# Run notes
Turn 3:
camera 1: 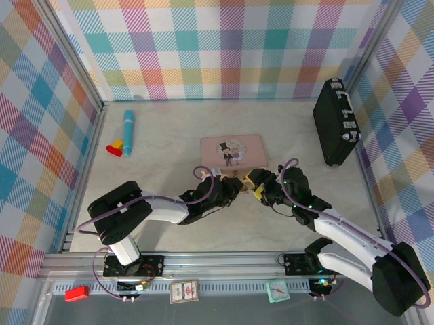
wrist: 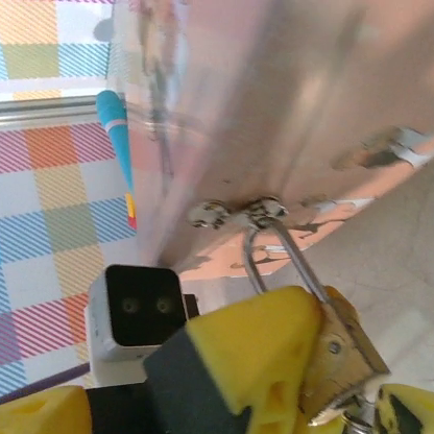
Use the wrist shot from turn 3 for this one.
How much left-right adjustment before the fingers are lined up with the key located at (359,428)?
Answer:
4.3 cm to the right
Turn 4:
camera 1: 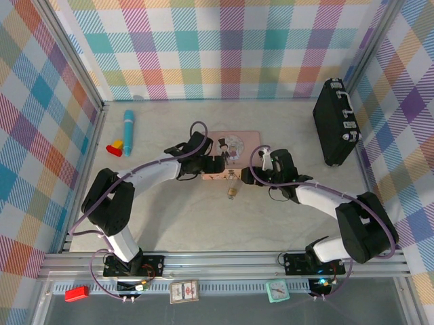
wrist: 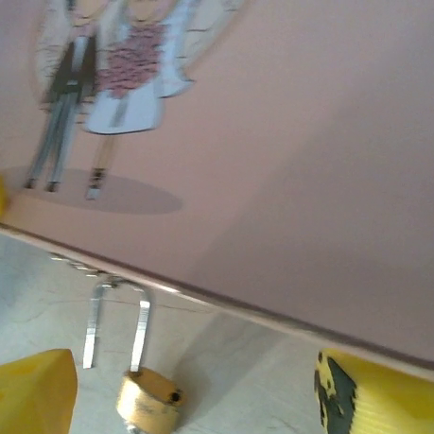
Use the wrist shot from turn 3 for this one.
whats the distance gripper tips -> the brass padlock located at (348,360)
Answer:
3.8 cm
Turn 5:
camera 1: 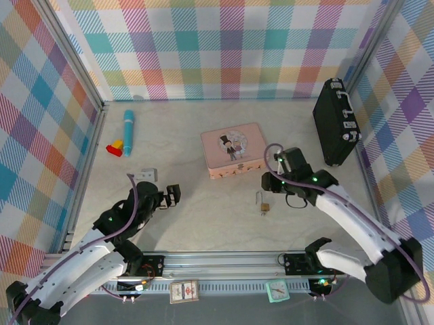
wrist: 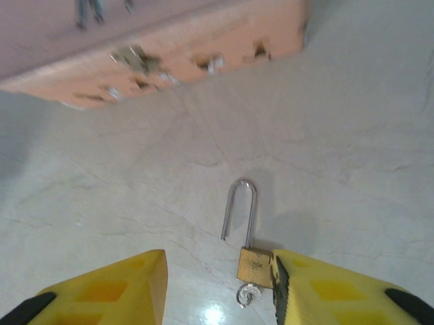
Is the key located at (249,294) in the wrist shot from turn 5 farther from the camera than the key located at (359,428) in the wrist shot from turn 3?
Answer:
yes
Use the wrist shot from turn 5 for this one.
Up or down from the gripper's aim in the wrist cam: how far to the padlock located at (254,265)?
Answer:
8.9 cm down
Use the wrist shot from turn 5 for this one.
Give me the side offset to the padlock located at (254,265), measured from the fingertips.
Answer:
3.0 cm to the right
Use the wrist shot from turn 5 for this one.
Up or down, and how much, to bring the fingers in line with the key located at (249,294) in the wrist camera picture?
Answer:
12.2 cm down
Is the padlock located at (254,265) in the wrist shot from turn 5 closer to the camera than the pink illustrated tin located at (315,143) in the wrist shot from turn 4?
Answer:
no
